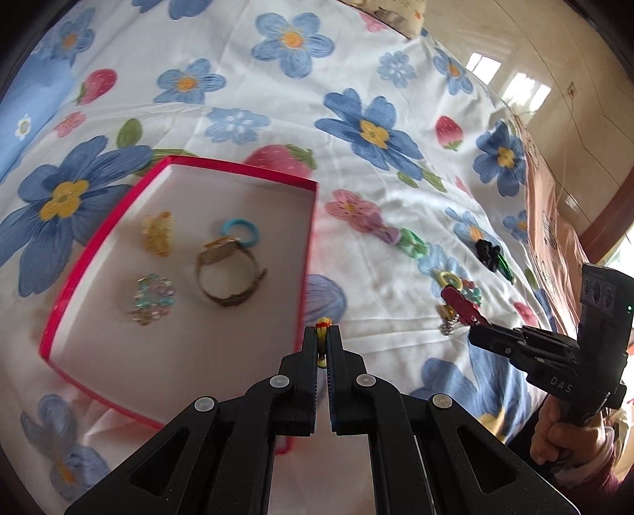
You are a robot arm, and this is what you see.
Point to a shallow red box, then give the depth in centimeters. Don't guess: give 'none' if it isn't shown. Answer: column 305, row 246, 26.9 cm
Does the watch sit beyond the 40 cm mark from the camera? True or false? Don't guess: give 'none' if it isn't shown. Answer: false
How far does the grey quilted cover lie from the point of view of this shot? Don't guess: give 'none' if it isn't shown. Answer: none
